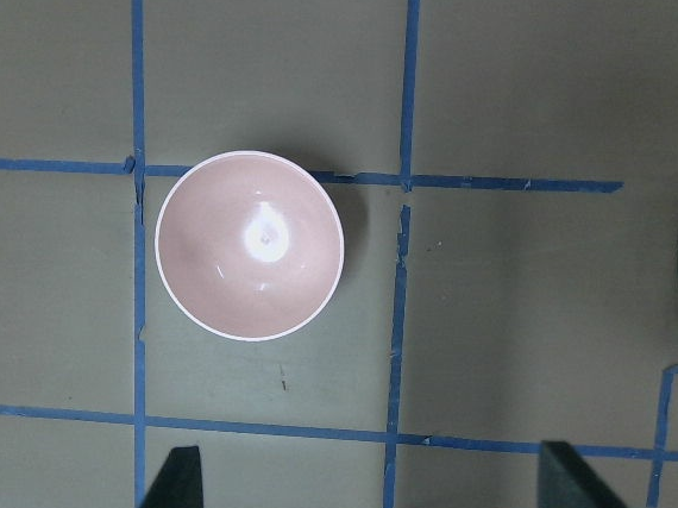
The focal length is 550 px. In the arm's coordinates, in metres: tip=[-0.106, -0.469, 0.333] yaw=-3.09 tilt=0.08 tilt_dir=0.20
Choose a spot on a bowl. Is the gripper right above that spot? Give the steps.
Bowl: pixel (250, 240)
Spot straight below the gripper: (367, 280)
Gap right in the picture ≈ -0.104 m
Gap up in the picture ≈ 0.036 m
Picture right, in the arm's axes = (cos(yaw), sin(yaw)) = (cos(-3.09), sin(-3.09)) = (-0.999, -0.052)
Picture up, in the arm's axes = (-sin(yaw), cos(yaw)) = (0.052, -0.999)
Move = gap right * picture right + gap up * picture up = -0.104 * (-0.999, -0.052) + 0.036 * (0.052, -0.999) = (0.106, -0.031) m
New position = tip + move = (-0.106, -0.469) + (0.106, -0.031) = (0.000, -0.500) m
Length of the move = sqrt(0.106^2 + (-0.031)^2) = 0.110 m
Lined up (within 0.02 m)? 0.110 >= 0.02, so no
